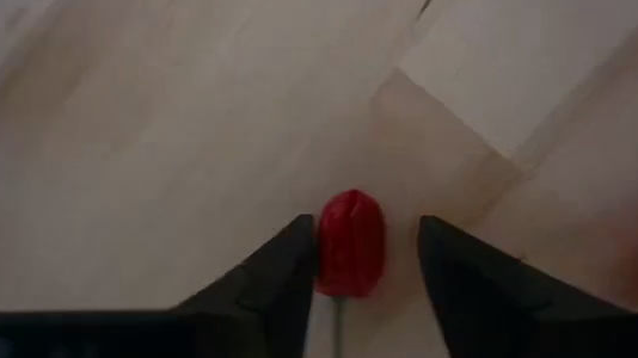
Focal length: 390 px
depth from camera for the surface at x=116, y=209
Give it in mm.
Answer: 116
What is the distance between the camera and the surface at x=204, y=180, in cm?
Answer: 11.1
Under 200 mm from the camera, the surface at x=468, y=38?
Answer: yes
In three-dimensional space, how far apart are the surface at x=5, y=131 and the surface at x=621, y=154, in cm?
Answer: 17.5
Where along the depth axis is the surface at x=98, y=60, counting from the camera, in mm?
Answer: 114
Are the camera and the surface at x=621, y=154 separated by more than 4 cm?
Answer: yes
